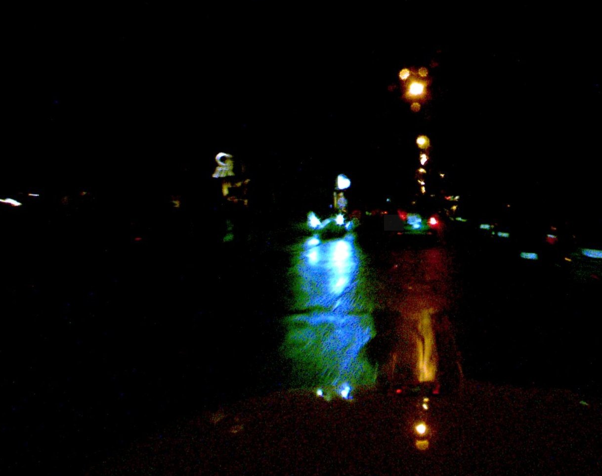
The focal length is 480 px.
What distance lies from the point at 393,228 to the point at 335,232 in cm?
725

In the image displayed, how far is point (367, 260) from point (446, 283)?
438 centimetres

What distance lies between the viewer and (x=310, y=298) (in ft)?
27.7

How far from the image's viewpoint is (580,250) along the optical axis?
6.54 m

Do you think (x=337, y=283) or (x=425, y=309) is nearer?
(x=425, y=309)

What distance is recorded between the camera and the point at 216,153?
19641 mm

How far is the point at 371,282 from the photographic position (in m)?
9.70

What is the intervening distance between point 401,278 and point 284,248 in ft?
26.9

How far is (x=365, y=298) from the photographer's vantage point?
8313 mm

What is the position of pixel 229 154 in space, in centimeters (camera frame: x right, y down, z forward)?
(-272, -318, 1931)

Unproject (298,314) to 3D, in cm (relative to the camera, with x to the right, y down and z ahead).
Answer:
(-3, 114, 752)

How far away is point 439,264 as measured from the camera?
12.2 meters

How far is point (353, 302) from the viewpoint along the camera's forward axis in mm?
8008

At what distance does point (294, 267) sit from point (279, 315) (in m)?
4.87

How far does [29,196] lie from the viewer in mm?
18405

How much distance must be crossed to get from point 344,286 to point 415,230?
9942 millimetres

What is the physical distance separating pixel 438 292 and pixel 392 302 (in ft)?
4.09

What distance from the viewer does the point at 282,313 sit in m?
7.44

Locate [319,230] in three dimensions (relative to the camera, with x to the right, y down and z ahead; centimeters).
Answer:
(97, -36, 2602)
